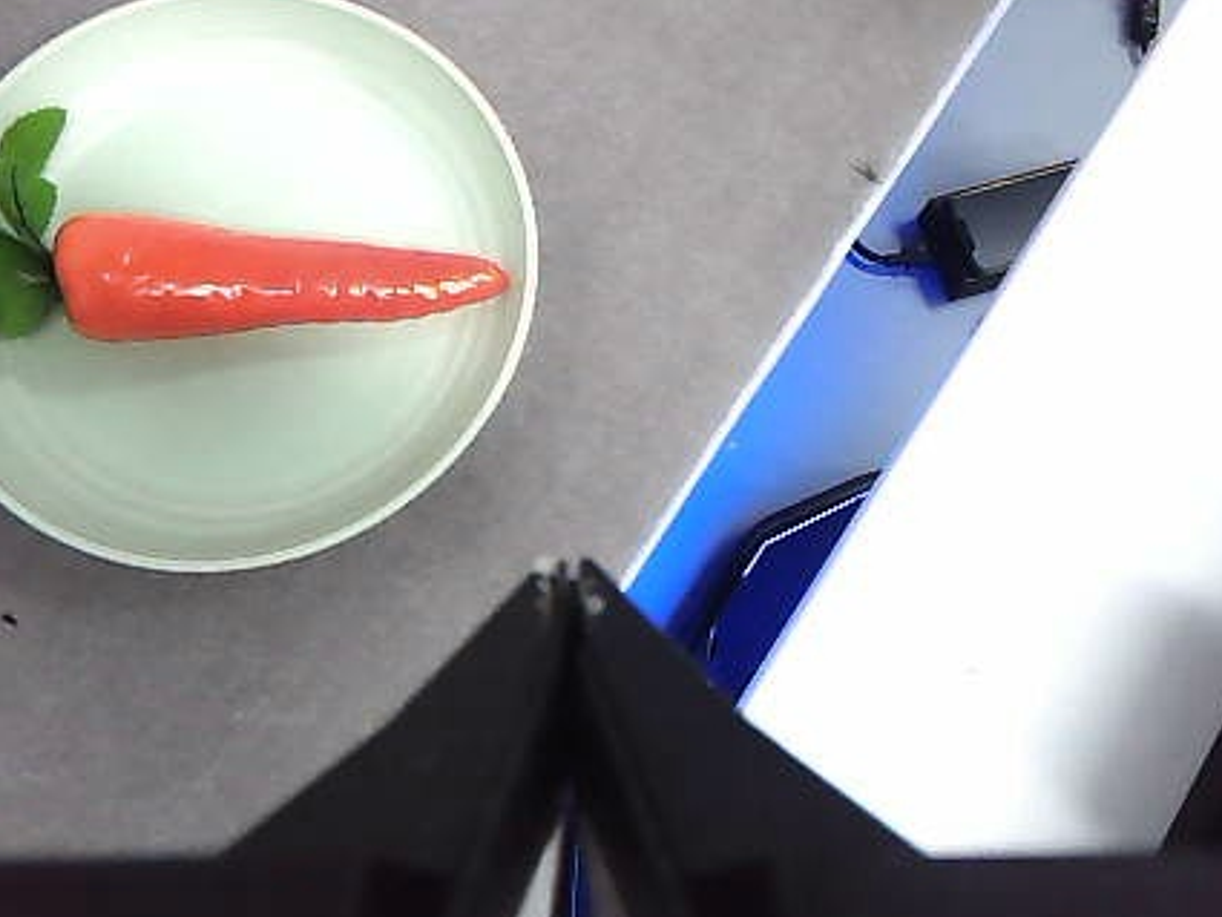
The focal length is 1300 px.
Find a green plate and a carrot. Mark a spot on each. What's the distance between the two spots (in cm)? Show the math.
Green plate: at (248, 107), depth ≈ 45.2 cm
Carrot: at (139, 274), depth ≈ 39.6 cm
Offset in the image plane ≈ 6.4 cm
Depth offset = 45.2 - 39.6 = 5.6 cm
Total distance = √(offset in the image plane² + depth offset²) = √(6.4² + 5.6²) = 8.5 cm
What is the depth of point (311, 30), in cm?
45.0
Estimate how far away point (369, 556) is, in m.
0.41
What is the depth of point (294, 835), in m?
0.08
